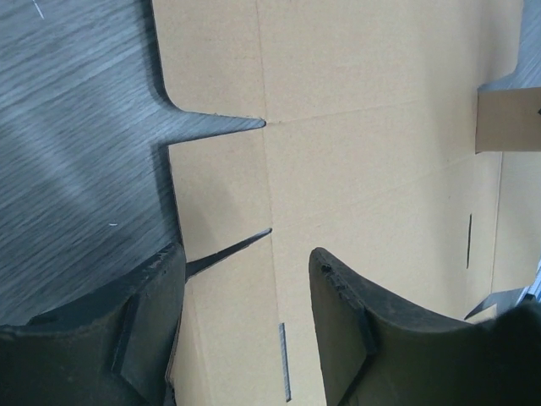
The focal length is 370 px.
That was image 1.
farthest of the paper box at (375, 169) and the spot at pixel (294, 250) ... The paper box at (375, 169)
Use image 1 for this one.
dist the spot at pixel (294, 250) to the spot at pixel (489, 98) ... 25 cm
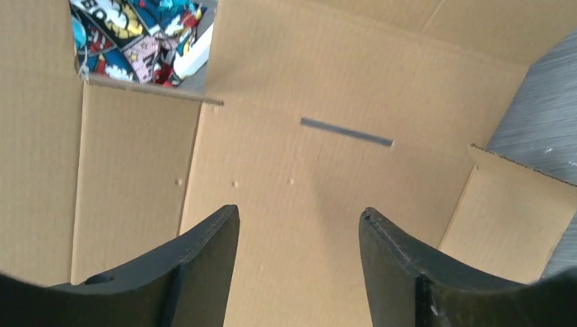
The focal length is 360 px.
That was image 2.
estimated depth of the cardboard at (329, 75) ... 20 cm
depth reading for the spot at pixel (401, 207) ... 23 cm
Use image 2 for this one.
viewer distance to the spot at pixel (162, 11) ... 68 cm
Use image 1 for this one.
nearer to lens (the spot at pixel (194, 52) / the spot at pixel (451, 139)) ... The spot at pixel (194, 52)
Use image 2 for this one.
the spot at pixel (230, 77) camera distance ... 20 cm
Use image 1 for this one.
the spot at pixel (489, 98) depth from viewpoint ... 34 cm
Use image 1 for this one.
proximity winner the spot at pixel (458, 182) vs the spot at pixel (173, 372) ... The spot at pixel (173, 372)
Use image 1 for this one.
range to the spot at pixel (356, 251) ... 26 cm
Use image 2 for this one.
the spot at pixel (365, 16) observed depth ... 19 cm
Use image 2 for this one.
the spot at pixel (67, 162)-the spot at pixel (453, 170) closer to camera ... The spot at pixel (67, 162)
